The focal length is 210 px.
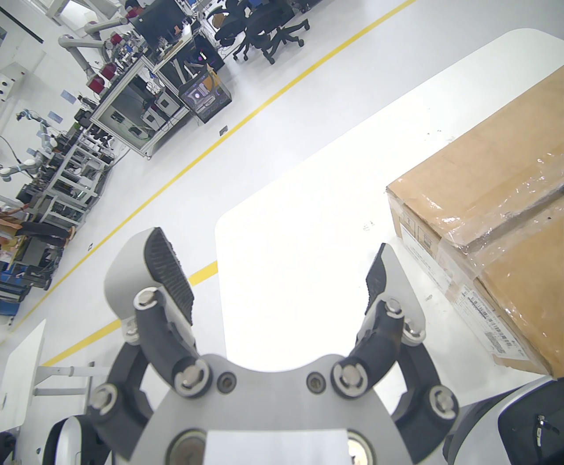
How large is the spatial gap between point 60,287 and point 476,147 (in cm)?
448.6

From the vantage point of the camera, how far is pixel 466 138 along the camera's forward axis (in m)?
0.24

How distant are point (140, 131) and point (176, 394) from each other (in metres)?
3.73

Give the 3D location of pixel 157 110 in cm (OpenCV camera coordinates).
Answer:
(-157.0, -168.7, 273.9)

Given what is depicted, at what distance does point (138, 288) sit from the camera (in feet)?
0.27

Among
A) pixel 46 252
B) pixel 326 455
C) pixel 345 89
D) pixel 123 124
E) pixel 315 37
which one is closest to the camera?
pixel 326 455

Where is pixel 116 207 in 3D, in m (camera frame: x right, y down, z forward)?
(-2.317, -0.408, 3.006)

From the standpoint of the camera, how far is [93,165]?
12.996ft

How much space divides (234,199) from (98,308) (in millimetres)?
1871

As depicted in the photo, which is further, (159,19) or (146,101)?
(146,101)

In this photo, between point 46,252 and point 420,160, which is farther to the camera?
point 46,252

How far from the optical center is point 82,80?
380.0cm

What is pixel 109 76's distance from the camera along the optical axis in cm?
277.2

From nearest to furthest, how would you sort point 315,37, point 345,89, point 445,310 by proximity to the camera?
point 445,310, point 345,89, point 315,37

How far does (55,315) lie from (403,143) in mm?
4154

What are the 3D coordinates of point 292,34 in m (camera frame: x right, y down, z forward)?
(0.226, -2.417, 2.397)

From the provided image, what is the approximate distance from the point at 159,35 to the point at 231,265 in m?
3.27

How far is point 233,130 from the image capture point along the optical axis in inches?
85.20

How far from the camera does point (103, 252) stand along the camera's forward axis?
2574 mm

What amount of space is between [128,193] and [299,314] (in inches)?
135.70

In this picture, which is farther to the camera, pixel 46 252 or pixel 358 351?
pixel 46 252

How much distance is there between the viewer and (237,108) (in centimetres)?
232.2

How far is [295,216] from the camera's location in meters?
0.54
